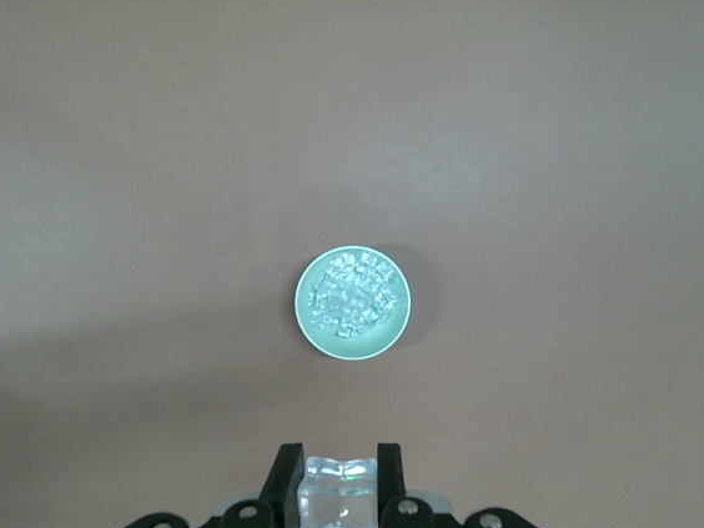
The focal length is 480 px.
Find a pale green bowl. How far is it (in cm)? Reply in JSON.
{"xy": [370, 345], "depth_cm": 58.4}
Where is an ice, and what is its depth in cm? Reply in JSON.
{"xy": [336, 491], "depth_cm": 14.9}
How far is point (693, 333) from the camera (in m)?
0.64
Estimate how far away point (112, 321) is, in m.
0.61
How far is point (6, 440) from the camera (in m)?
0.62
